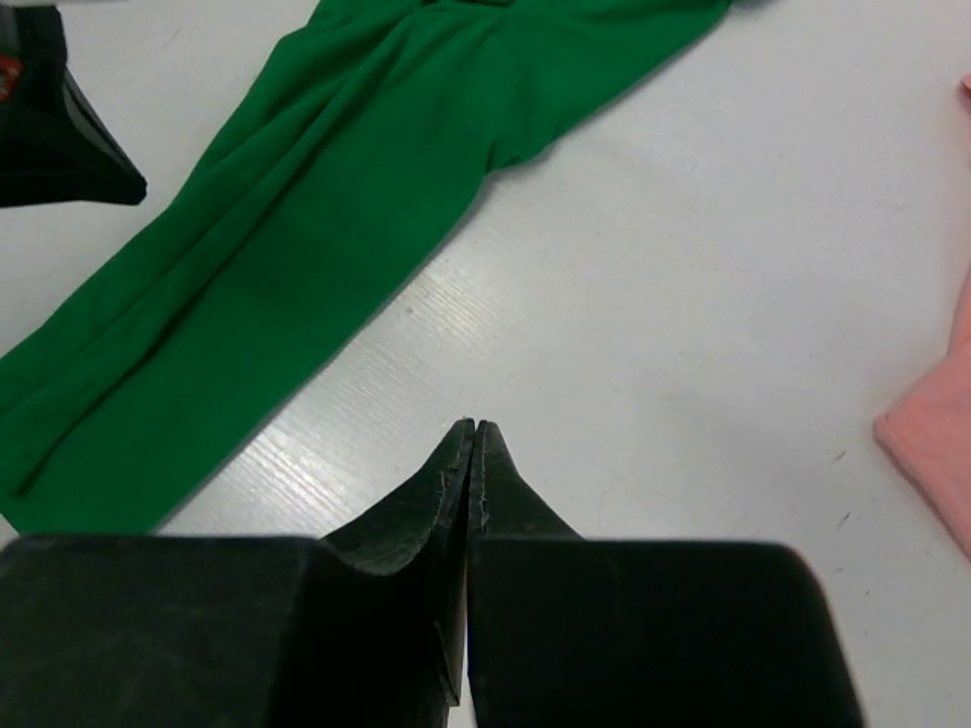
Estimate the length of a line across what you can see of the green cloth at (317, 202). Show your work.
Physical size ≈ 14.7 cm
Edges: (237, 112), (395, 288)
Size in pixels = √((395 - 237)² + (288 - 112)²) = 237 px
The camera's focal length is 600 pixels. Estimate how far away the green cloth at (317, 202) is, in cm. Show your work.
Depth = focal length · physical size / size in pixels = 600 · 14.7 / 237 = 37.2 cm
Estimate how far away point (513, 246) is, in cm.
37.0
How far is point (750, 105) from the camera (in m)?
0.374
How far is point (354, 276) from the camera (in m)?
0.361
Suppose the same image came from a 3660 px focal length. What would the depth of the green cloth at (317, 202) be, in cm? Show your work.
Depth = focal length · physical size / size in pixels = 3660 · 14.7 / 237 = 227.0 cm
